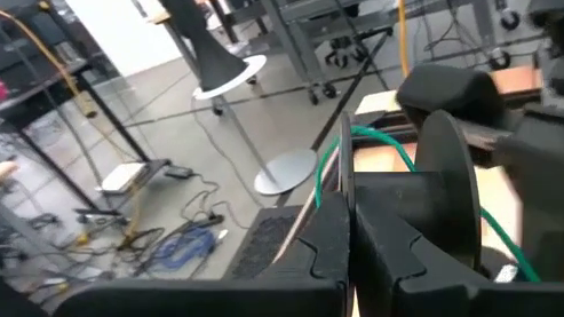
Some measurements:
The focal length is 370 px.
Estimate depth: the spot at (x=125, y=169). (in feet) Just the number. 9.1
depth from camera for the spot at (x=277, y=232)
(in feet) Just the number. 2.7
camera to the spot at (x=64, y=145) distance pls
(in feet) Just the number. 12.1
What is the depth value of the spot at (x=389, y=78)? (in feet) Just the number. 7.9
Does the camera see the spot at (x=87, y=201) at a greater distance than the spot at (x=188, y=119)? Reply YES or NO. NO
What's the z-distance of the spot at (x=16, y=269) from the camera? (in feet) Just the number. 7.5
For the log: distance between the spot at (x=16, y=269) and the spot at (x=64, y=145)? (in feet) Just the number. 5.5
